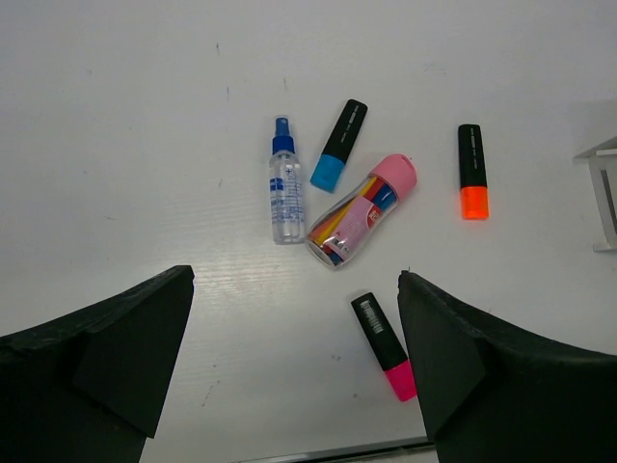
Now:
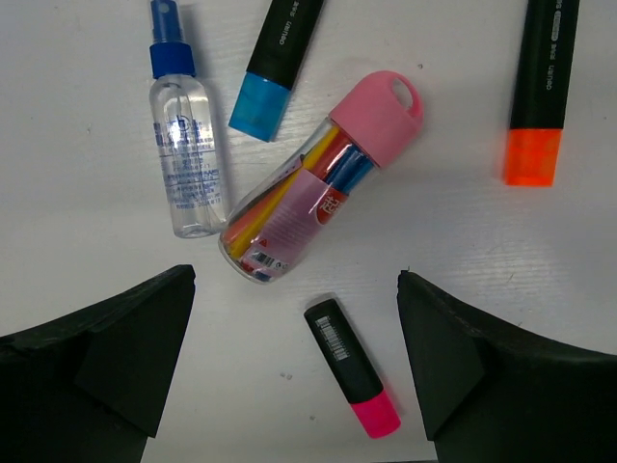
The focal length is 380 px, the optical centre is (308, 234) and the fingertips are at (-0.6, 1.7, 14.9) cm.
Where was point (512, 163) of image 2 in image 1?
[465, 206]
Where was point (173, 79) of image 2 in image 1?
[284, 153]
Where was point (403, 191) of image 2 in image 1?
[408, 222]
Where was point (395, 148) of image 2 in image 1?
[406, 189]
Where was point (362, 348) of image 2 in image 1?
[390, 326]
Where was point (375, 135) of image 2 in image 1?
[398, 178]
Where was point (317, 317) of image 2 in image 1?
[361, 301]
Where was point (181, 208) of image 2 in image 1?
[283, 223]
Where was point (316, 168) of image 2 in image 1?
[366, 195]
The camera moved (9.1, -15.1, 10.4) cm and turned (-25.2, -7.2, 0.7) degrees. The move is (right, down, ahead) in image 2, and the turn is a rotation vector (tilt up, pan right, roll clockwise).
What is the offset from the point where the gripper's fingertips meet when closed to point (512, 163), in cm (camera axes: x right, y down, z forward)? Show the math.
In image 1: (465, 206)
Lens distortion: small
Without the rotation = (465, 206) rotated by (25.2, 7.2, -0.7) degrees = (553, 7)
Disparity in y = 7 - 163 = -156 px
Pixels from centre = 7 - 234 = -227 px
Depth = (focal length * move down - pixels from centre * move ahead) / disparity = (380 * (-15.1) - (-227) * 10.4) / (-156) = (-5738 - (-2360.8)) / (-156) = -3377.2 / (-156) = 21.6 cm
Right of the camera: about 11.7 cm
Down from the camera: about -4.1 cm
Offset = (right, down, depth) - fingertips = (11.7, -4.1, 21.6) - (-0.6, 1.7, 14.9) = (12.3, -5.8, 6.7) cm
Between the fingers? no
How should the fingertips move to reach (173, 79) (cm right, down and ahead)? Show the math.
In image 1: (284, 153)
Lens distortion: small
Without the rotation = (284, 153) rotated by (25.2, 7.2, -0.7) degrees = (330, -55)
Disparity in x = 330 - 173 = 157 px
Pixels from centre = 330 - 308 = 22 px
Depth = (focal length * move right - pixels from centre * move ahead) / disparity = (380 * 9.1 - 22 * 10.4) / 157 = (3458 - 228.8) / 157 = 3229.2 / 157 = 20.6 cm
Right of the camera = (x - centre x) * depth / focal length = (173 - 308) * 20.6 / 380 = -7.3 cm
Down from the camera = (y - centre y) * depth / focal length = (79 - 234) * 20.6 / 380 = -8.4 cm
Offset = (right, down, depth) - fingertips = (-7.3, -8.4, 20.6) - (-0.6, 1.7, 14.9) = (-6.7, -10.1, 5.7) cm
Between the fingers? no
